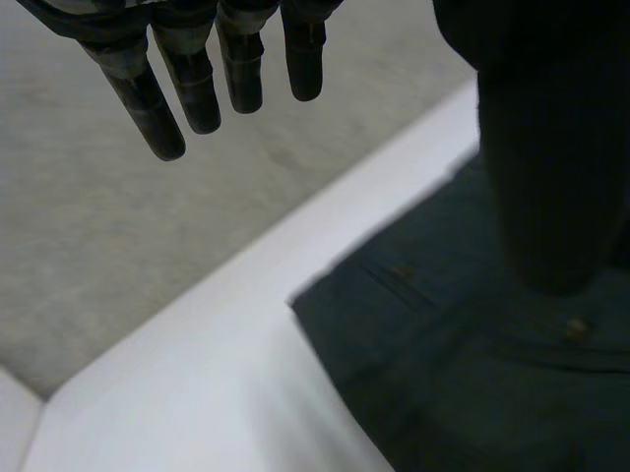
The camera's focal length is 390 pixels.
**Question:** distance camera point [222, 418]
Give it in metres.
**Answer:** The depth is 0.38 metres.

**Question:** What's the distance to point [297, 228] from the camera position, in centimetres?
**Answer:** Its depth is about 71 centimetres.

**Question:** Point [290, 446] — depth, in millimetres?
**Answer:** The camera is 313 millimetres from point [290, 446].

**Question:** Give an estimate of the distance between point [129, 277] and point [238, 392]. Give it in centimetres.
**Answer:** I'd say 39 centimetres.

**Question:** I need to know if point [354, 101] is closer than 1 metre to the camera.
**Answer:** yes

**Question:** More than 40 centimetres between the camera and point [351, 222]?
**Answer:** yes

